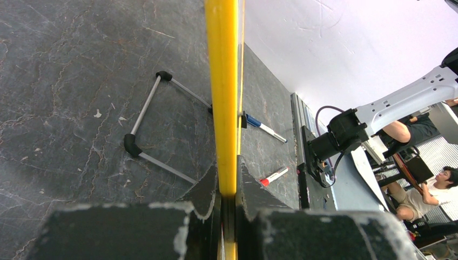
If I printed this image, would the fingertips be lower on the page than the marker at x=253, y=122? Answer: yes
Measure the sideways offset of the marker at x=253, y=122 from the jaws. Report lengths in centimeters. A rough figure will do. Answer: 4 cm right
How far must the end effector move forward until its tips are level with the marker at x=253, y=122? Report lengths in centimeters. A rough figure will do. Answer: 24 cm
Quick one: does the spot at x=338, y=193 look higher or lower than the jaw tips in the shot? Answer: lower
